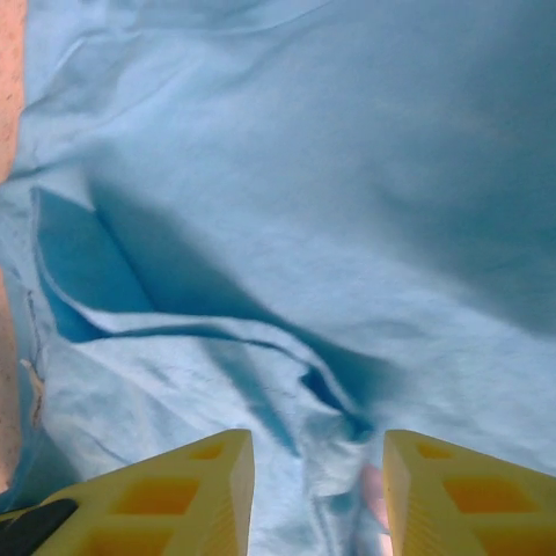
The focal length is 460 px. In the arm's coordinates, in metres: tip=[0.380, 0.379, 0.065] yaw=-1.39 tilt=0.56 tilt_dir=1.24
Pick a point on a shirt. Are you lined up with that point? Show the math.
Shirt: pixel (286, 348)
Going straight down, the gripper lands at: (397, 368)
Error right in the image ≈ -0.040 m
Error up in the image ≈ 0.000 m
Image right, in the arm's axes = (cos(yaw), sin(yaw)) = (cos(-1.39), sin(-1.39)) = (0.180, -0.984)
Image up, in the arm's axes = (-sin(yaw), cos(yaw)) = (0.984, 0.180)
Move = error right * image right + error up * image up = -0.040 * (0.180, -0.984) + 0.000 * (0.984, 0.180) = (-0.007, 0.039) m
Target = tip + move = (0.380, 0.379) + (-0.007, 0.039) = (0.373, 0.418) m
Length of the move = sqrt((-0.007)^2 + 0.039^2) = 0.040 m
Lined up (within 0.02 m)? 0.040 >= 0.02, so no
